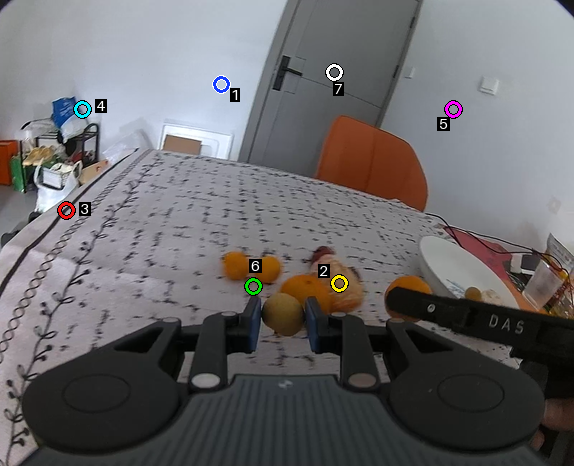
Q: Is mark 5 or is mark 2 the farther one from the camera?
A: Mark 5.
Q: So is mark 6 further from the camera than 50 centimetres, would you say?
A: No.
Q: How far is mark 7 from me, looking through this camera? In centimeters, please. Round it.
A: Around 146 centimetres.
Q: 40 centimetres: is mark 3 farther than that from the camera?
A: No.
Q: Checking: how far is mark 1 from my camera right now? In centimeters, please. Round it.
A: Around 141 centimetres.
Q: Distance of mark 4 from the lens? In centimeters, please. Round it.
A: Around 126 centimetres.
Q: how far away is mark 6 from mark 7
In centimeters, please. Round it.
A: Around 169 centimetres.
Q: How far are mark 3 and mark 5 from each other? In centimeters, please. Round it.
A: Around 153 centimetres.
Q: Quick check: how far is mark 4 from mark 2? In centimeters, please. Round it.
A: Around 198 centimetres.
